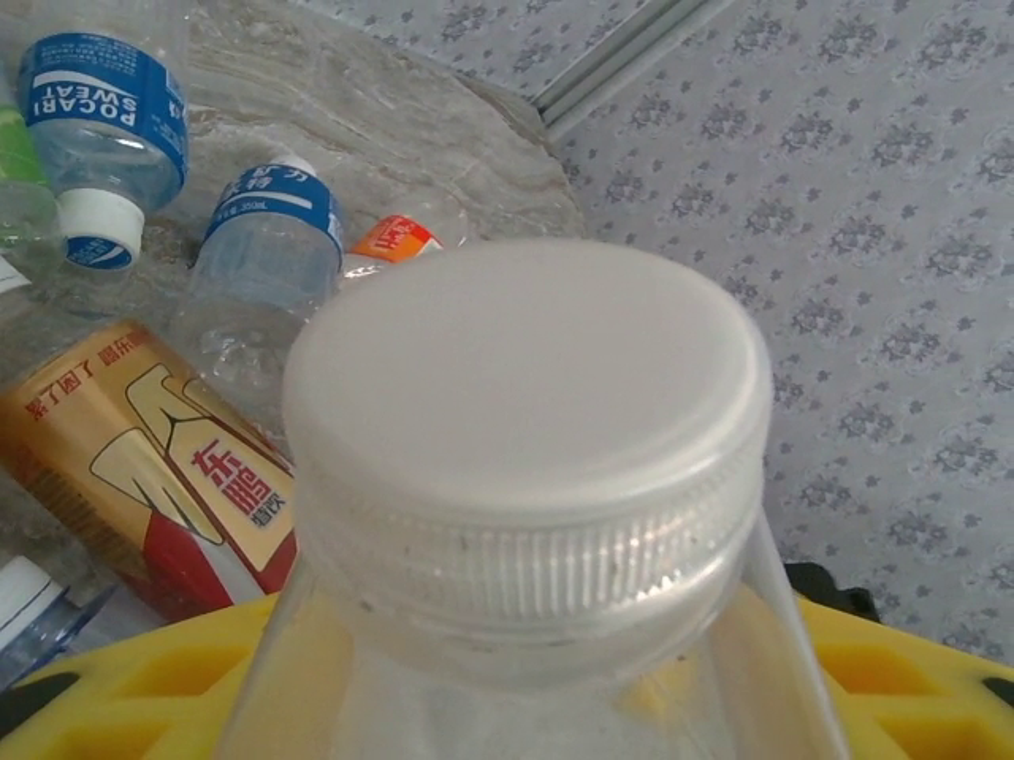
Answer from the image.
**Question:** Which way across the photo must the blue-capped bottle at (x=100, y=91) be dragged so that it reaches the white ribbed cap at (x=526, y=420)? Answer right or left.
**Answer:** right

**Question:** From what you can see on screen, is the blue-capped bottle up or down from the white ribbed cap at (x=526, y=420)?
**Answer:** up

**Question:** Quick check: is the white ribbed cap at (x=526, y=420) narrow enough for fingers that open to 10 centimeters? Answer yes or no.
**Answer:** yes

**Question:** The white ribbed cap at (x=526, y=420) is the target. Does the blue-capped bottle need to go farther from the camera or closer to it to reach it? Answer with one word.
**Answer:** closer

